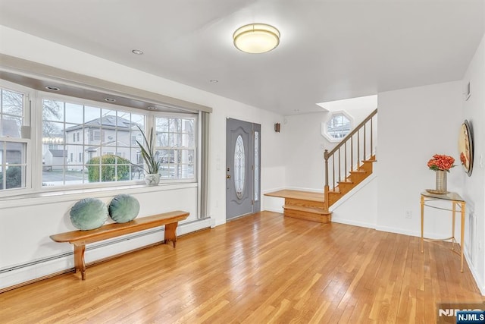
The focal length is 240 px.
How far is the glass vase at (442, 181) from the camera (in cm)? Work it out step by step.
Edge pixels: (442, 170), (441, 192)
Real span ≈ 29.7 cm
Span in pixels = √((442 − 441)² + (192 − 170)²) = 22 px
Depth = focal length × real span / span in pixels = 240 × 29.7 / 22 = 324.0 cm
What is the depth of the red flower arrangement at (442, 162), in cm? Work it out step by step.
Edge pixels: (427, 162), (454, 164)
Real span ≈ 36.3 cm
Span in pixels = √((454 − 427)² + (164 − 162)²) = 27 px
Depth = focal length × real span / span in pixels = 240 × 36.3 / 27 = 322.7 cm
